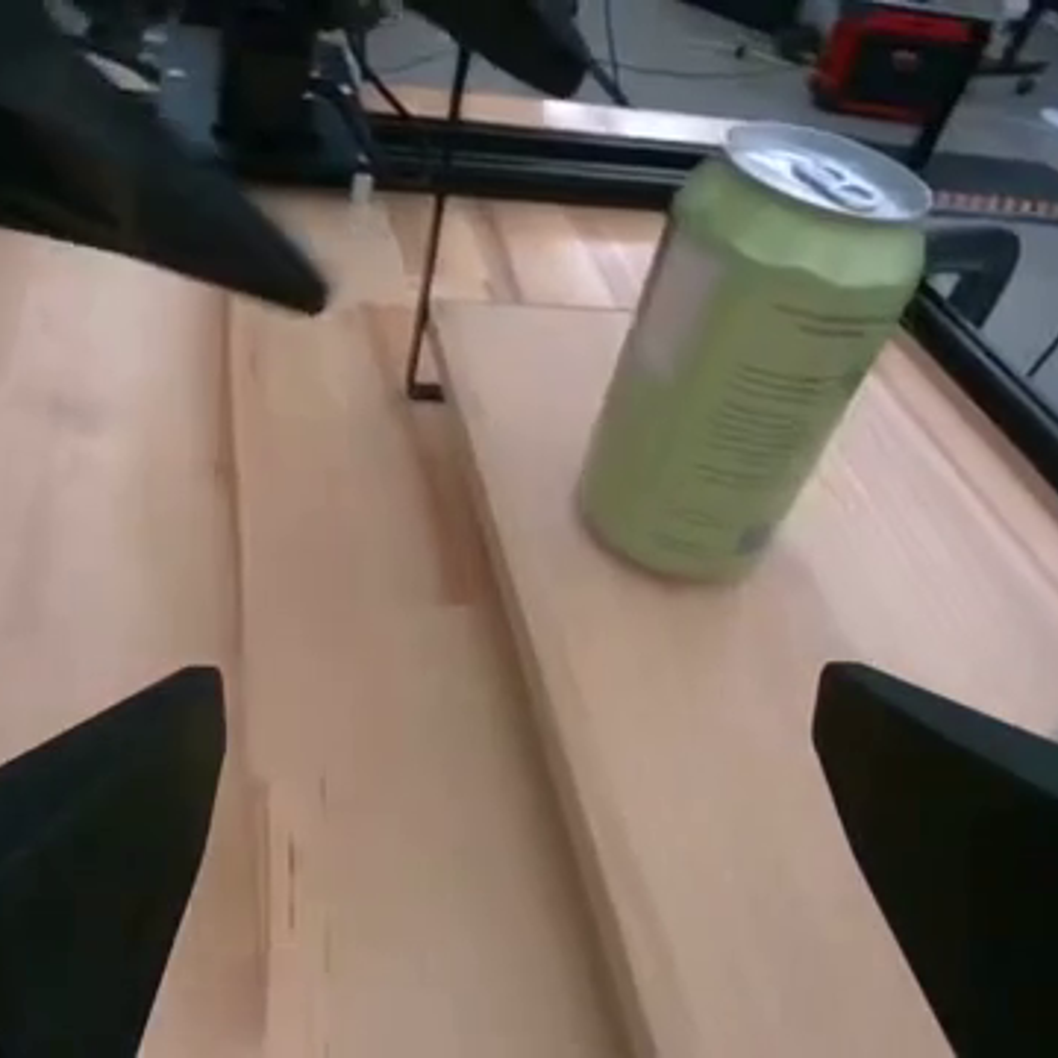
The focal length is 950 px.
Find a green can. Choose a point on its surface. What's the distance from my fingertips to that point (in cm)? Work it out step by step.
Where the fingertips would meet: pixel (535, 698), depth ~ 10.9 cm
Green can: pixel (745, 354), depth ~ 23.8 cm
Ahead = object depth - fingertip depth = 23.8 - 10.9 = 12.9 cm
Right of the fingertips ~ 6.5 cm
Down from the fingertips ~ -6.4 cm
Distance = sqrt(ahead**2 + right**2 + down**2) = sqrt(12.9**2 + 6.5**2 + (-6.4)**2) = 15.8 cm
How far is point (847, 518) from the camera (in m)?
0.341
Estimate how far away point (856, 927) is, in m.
0.224
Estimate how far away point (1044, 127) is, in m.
3.785
